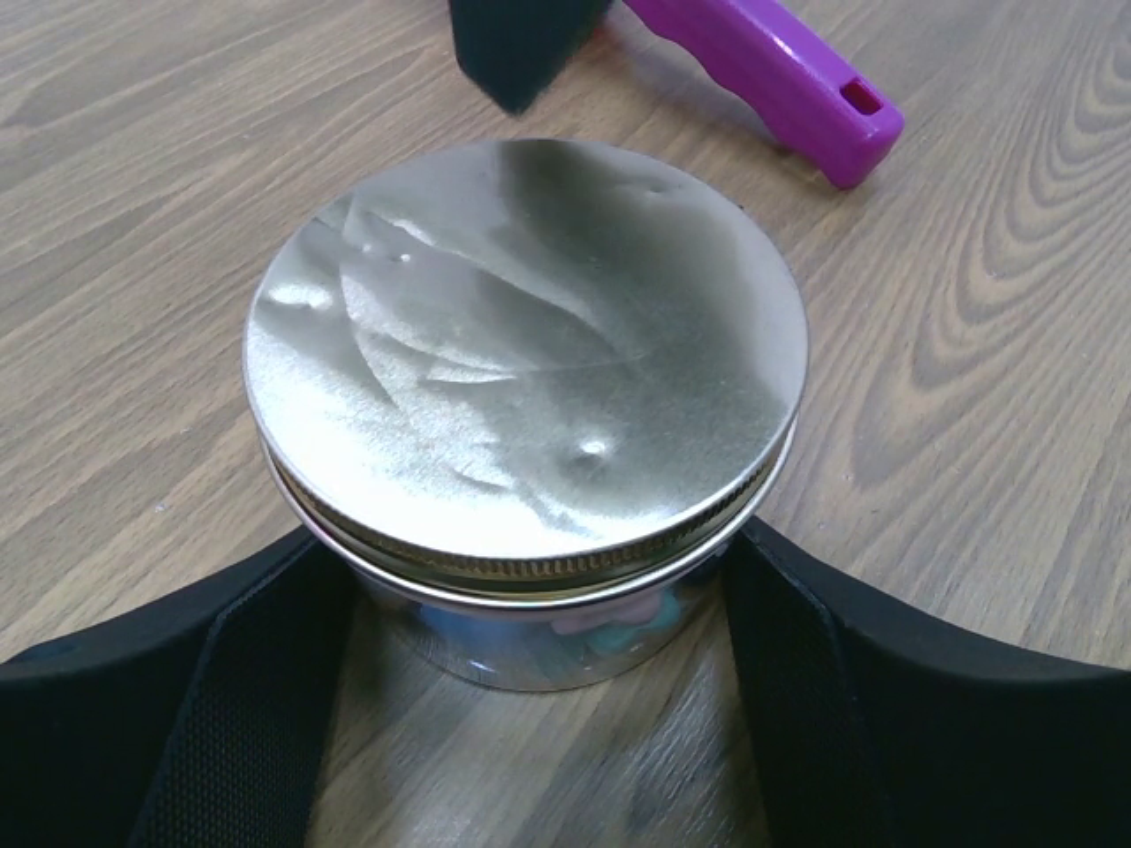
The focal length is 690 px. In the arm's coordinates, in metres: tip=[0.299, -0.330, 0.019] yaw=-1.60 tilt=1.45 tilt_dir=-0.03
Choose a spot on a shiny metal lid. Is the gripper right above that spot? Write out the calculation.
Shiny metal lid: pixel (527, 352)
Spot straight below the gripper: (540, 519)
Gap right in the image ≈ 0.000 m
Gap up in the image ≈ -0.005 m (as if seen from straight overhead; perspective puts the point's pixel above the landing spot)
Image right, in the arm's axes = (cos(yaw), sin(yaw)) = (cos(-1.60), sin(-1.60)) = (-0.029, -1.000)
Image up, in the arm's axes = (-sin(yaw), cos(yaw)) = (1.000, -0.029)
Move = gap right × image right + gap up × image up = 0.000 × (-0.029, -1.000) + (-0.005) × (1.000, -0.029) = (-0.005, 0.000) m
New position = tip + move = (0.299, -0.330) + (-0.005, 0.000) = (0.294, -0.330) m
Length of the move = √((-0.005)² + 0.000²) = 0.005 m
Lined up (within 0.02 m)? 0.005 < 0.02, so yes
